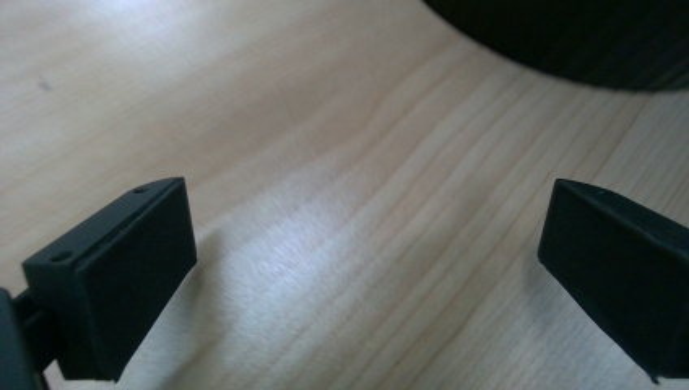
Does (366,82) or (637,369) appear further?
(366,82)

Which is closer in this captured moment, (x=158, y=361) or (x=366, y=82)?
(x=158, y=361)

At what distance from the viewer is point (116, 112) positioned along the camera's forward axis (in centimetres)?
12.3

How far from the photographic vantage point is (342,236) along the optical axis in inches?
4.33

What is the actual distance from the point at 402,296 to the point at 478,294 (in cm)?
2.3

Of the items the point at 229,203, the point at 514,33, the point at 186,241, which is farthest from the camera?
the point at 514,33

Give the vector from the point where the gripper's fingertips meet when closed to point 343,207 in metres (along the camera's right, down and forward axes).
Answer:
(-0.010, 0.002, 0.003)

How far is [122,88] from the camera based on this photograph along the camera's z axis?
128 mm

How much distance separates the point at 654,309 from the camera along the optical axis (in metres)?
0.063

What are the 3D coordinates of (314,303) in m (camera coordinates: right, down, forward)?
(-0.009, 0.031, 0.101)

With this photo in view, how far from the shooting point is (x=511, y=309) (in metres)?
0.104

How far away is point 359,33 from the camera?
15.1 centimetres

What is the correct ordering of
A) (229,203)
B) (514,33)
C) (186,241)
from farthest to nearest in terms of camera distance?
1. (514,33)
2. (229,203)
3. (186,241)

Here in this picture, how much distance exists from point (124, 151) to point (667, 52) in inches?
7.64

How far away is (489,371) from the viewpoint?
0.096 meters

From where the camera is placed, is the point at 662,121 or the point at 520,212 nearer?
the point at 520,212

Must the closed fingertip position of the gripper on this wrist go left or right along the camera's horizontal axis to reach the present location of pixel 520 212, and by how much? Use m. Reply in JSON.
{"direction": "right", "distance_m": 0.050}

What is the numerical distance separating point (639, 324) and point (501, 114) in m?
0.090

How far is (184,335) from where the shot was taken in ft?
0.310

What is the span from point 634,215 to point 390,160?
7.0 centimetres

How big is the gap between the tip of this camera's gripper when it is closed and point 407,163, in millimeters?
21

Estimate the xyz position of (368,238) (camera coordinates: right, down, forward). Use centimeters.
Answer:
(0.7, 1.3, 11.0)

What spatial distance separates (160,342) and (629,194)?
159mm

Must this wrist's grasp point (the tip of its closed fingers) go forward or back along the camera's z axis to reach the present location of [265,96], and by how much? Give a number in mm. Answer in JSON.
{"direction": "forward", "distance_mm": 20}

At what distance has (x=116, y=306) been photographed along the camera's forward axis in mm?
61

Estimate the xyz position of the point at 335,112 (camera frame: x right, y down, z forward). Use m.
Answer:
(-0.003, -0.030, 0.131)

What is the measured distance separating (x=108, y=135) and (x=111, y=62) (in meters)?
0.035
